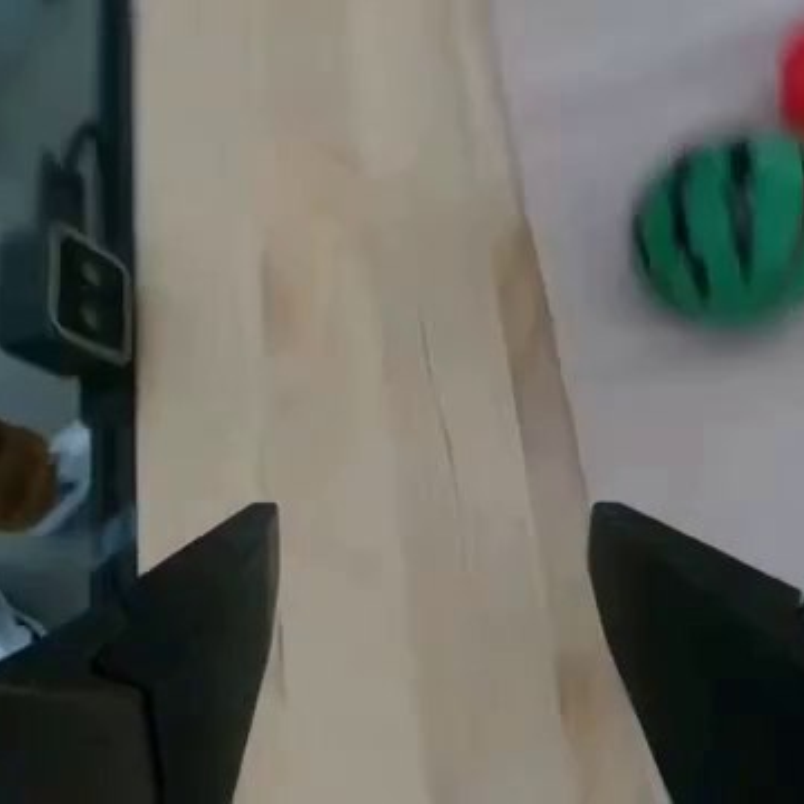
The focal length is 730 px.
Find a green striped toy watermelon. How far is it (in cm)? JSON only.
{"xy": [747, 208], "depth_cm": 19.8}
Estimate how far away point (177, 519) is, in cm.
28.1
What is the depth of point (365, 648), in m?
0.252
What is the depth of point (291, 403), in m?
0.281
